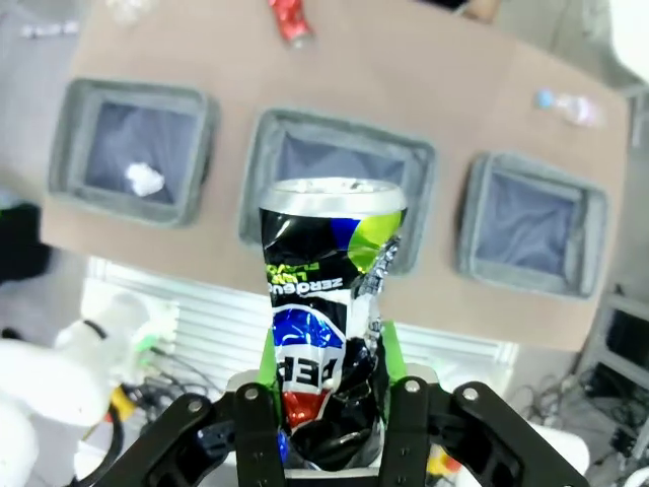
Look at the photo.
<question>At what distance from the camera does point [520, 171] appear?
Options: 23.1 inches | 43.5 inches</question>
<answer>23.1 inches</answer>
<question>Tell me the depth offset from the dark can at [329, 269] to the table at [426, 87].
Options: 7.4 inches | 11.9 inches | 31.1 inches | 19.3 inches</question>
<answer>19.3 inches</answer>
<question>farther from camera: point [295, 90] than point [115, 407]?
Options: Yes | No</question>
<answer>No</answer>
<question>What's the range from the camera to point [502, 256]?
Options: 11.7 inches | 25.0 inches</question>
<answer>25.0 inches</answer>
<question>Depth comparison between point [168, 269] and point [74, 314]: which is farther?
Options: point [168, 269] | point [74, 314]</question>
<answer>point [74, 314]</answer>
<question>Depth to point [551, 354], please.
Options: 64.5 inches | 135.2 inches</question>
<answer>64.5 inches</answer>
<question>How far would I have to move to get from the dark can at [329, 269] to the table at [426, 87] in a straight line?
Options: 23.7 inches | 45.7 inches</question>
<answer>23.7 inches</answer>
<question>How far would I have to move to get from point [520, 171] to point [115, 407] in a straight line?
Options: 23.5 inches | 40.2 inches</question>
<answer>40.2 inches</answer>
